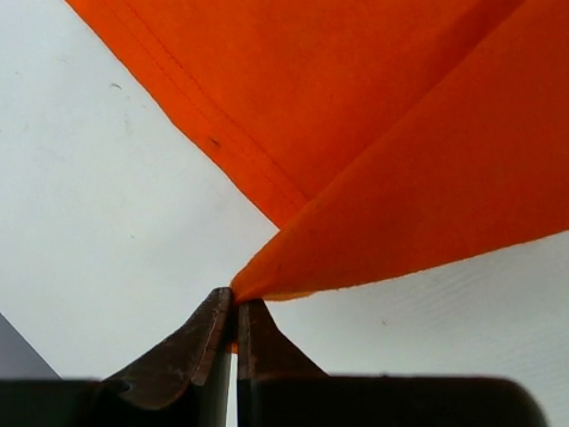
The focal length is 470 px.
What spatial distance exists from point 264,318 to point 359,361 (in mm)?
113

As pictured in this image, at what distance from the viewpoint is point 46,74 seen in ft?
0.686

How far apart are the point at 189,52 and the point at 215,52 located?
0.011 metres

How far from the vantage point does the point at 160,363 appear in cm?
8.4

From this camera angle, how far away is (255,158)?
189 millimetres

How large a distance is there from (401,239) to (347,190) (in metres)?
0.027

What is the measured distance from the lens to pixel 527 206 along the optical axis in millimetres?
161

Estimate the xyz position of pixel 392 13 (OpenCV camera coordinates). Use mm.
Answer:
(34, -62, 152)

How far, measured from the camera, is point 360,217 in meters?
0.166

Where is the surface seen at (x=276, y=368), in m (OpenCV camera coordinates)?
(-0.001, 0.028, 0.083)

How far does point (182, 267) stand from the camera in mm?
227

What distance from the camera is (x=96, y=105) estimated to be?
8.12 inches

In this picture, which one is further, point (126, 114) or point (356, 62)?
point (126, 114)

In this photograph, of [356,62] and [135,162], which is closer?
[356,62]

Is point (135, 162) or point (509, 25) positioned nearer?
point (509, 25)

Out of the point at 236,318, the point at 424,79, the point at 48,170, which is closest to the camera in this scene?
the point at 236,318

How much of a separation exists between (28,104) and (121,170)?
0.057 meters

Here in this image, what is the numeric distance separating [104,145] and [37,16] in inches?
2.35

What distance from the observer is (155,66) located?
185 millimetres

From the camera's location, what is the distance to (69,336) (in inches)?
11.09

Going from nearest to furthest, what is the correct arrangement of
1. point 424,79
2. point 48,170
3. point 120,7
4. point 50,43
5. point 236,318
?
point 236,318
point 424,79
point 120,7
point 50,43
point 48,170

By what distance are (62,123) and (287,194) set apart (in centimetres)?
11.4

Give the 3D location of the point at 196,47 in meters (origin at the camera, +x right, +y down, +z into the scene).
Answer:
(-0.033, -0.061, 0.175)
